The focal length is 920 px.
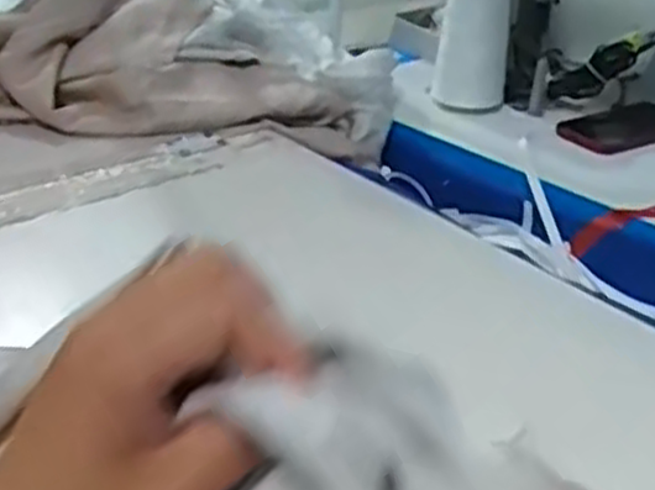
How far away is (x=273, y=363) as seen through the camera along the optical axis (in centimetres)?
26.6

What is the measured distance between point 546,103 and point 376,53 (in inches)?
8.61

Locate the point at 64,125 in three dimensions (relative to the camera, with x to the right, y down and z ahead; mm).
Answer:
(-259, -118, 882)

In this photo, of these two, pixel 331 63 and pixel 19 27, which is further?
pixel 331 63

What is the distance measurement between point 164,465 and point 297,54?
0.916 m

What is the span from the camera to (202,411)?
269 mm

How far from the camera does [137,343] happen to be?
258 millimetres

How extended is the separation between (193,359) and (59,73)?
0.718 meters

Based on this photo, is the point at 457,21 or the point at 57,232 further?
the point at 457,21

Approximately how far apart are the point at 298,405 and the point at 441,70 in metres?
0.944

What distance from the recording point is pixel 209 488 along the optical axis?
266 mm

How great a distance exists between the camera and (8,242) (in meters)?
0.725

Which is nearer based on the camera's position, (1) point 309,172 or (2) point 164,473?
(2) point 164,473

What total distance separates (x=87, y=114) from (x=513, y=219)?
45.4 centimetres

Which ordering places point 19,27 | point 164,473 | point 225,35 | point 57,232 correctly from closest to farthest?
point 164,473 → point 57,232 → point 19,27 → point 225,35

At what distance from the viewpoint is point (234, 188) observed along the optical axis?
82.9 centimetres

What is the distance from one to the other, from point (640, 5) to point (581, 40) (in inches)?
3.42

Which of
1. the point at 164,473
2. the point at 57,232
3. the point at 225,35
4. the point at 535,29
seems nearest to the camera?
the point at 164,473

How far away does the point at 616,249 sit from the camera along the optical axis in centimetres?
91.4

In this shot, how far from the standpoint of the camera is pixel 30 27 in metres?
0.916

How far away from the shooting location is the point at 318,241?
0.810 metres

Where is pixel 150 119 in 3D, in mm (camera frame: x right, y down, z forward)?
(-172, -122, 873)

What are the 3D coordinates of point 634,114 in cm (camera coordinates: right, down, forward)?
(38.6, -16.6, 117.6)
